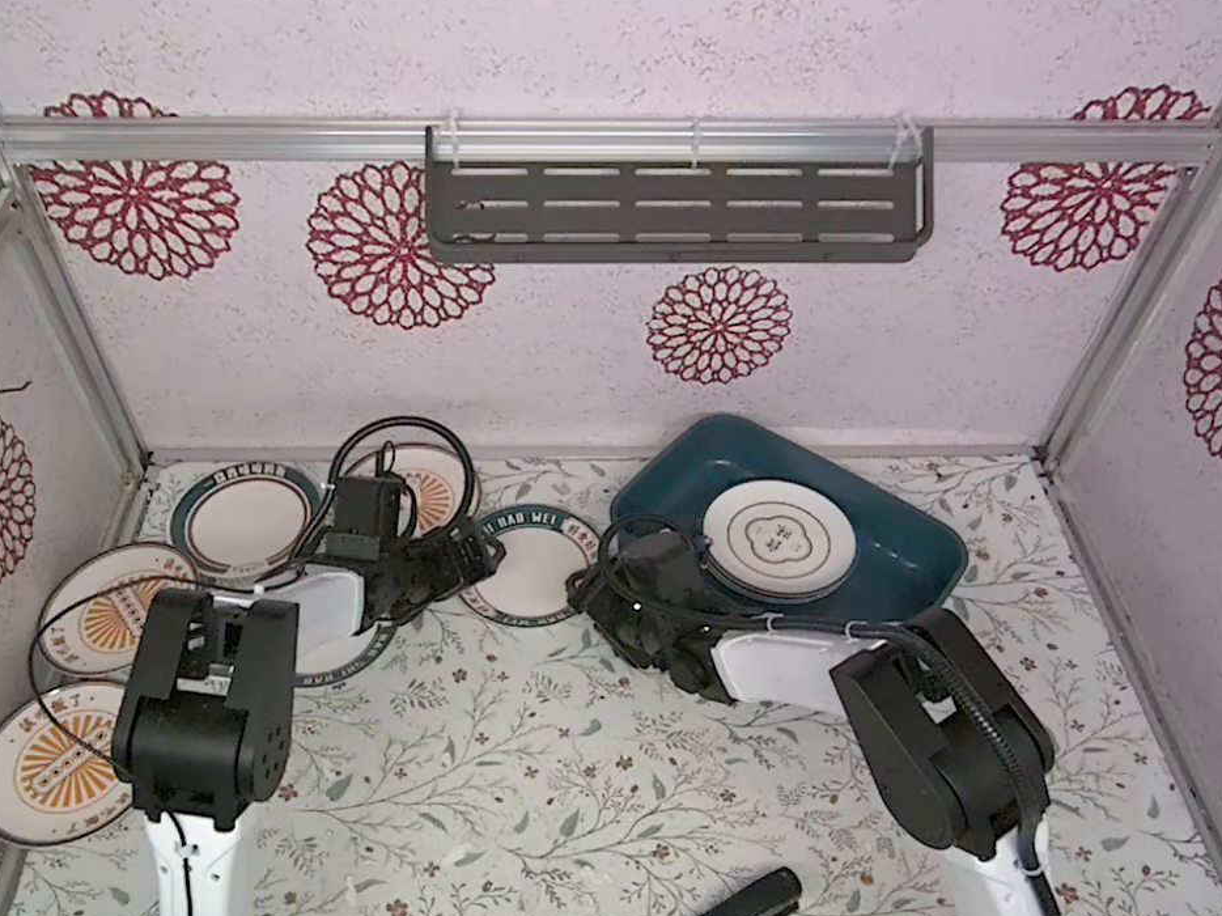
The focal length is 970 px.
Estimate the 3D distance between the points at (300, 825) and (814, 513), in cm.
67.0
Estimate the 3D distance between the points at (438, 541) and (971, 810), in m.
0.566
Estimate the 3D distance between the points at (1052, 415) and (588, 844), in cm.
83.0
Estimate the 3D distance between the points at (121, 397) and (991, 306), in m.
1.056
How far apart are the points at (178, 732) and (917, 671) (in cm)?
47.5
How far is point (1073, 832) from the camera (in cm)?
92.6
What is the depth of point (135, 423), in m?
1.246
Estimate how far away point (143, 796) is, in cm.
59.7
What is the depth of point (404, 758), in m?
0.974
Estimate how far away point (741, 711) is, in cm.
101.2
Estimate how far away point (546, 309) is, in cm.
113.6
